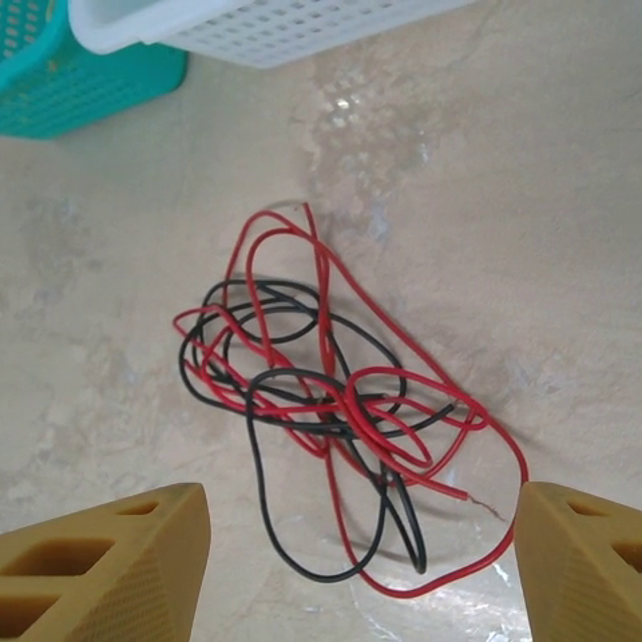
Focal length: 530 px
If the photo were flipped vertically, which side would the teal basket @ 12,72 be on, right or left?
left
If you kept only the pixel columns with index below width / 2, would the part of the teal basket @ 12,72 still be visible?
yes
